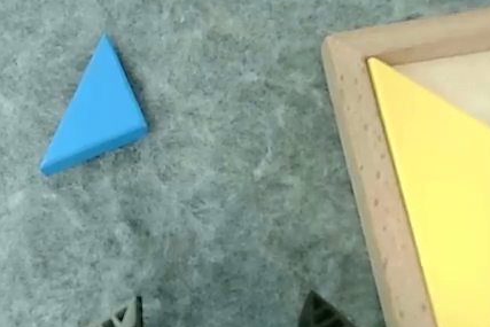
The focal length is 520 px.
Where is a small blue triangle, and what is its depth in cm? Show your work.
Pixel: (95, 110)
Edge pixels: (70, 102), (141, 136)
Size in pixels = sqrt((141 - 70)^2 + (136 - 102)^2) = 79 px
True size ≈ 2.4 cm
Distance from the camera = focal length * true size / size in pixels = 520 * 2.4 / 79 = 15.8 cm
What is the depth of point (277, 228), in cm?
14.7
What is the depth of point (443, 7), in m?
0.155
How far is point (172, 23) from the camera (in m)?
0.160
